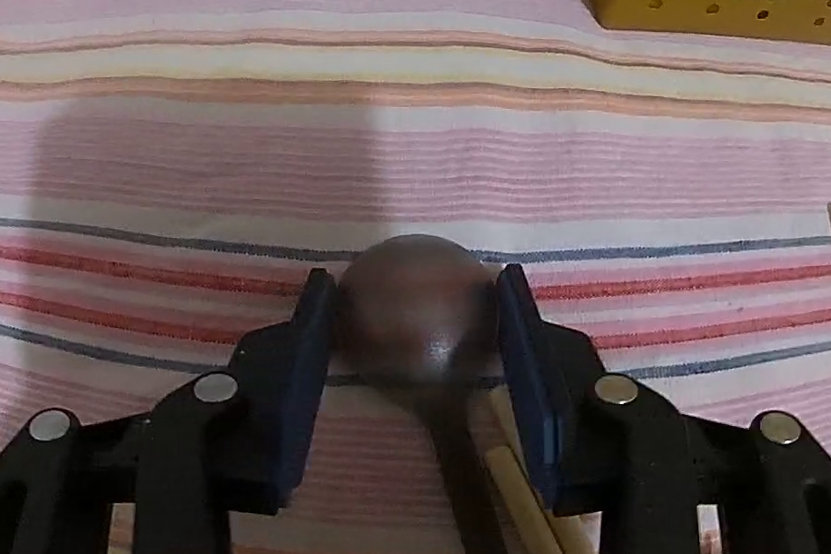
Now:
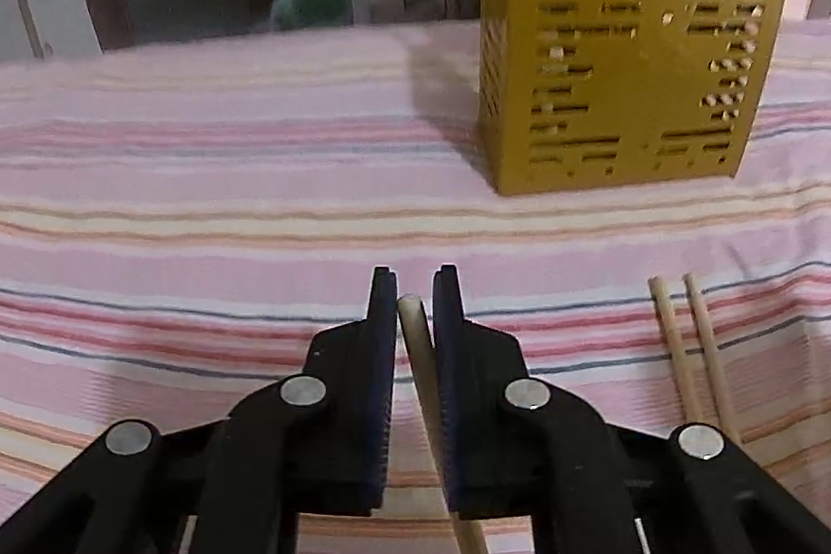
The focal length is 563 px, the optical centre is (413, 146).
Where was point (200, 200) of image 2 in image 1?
[111, 15]
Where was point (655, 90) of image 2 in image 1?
out of view
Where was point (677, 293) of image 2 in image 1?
out of view
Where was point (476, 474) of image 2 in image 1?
on the gripper
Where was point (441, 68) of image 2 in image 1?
out of view
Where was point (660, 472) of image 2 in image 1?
on the gripper
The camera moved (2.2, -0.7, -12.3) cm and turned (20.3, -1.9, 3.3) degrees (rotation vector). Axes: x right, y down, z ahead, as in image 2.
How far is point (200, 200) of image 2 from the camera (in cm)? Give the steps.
Match in image 1: (111, 15)
Lens distortion: too large to triangulate
Estimated depth ~ 29.8 cm
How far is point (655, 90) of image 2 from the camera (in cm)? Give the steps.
Match in image 1: out of view, so can't triangulate
Estimated depth ~ 26.3 cm
